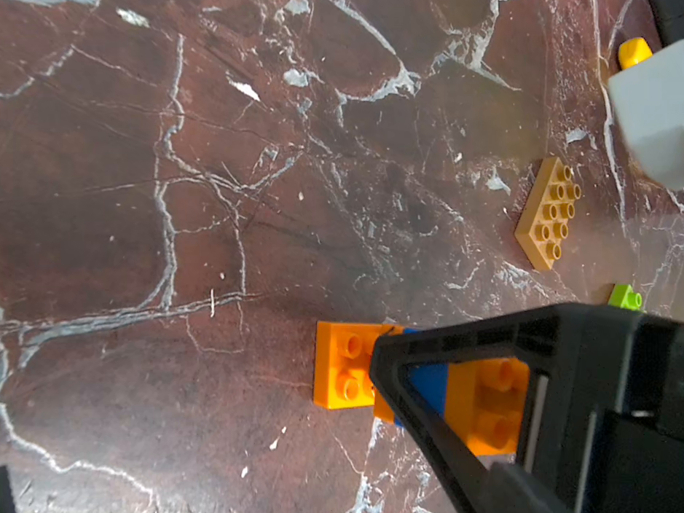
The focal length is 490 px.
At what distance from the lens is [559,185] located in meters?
0.340

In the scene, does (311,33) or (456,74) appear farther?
(456,74)

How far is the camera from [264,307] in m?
0.193

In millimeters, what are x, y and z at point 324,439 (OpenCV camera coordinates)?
(-10, 71, 215)

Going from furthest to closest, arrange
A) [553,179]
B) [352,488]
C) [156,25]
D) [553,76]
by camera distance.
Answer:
[553,76] → [553,179] → [352,488] → [156,25]

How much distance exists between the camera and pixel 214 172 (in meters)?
0.177

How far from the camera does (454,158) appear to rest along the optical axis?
284mm

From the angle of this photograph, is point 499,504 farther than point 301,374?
No

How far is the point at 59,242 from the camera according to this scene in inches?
5.41

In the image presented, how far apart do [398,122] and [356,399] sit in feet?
0.415

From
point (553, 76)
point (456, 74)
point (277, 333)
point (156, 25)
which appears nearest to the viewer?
point (156, 25)

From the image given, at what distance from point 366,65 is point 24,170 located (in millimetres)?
162

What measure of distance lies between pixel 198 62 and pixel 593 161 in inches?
13.17

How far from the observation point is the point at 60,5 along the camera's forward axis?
0.136 m

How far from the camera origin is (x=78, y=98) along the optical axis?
141 millimetres

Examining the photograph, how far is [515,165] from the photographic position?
0.330 meters

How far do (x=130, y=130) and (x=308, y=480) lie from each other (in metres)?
0.147

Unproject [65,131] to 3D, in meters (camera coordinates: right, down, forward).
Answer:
(-0.087, -0.037, 0.138)

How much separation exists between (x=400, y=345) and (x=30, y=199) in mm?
130

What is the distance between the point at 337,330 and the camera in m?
0.210

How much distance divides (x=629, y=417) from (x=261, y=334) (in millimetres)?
117

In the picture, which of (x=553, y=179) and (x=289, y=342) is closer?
(x=289, y=342)

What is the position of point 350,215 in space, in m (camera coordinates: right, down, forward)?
(0.002, -0.018, 0.227)
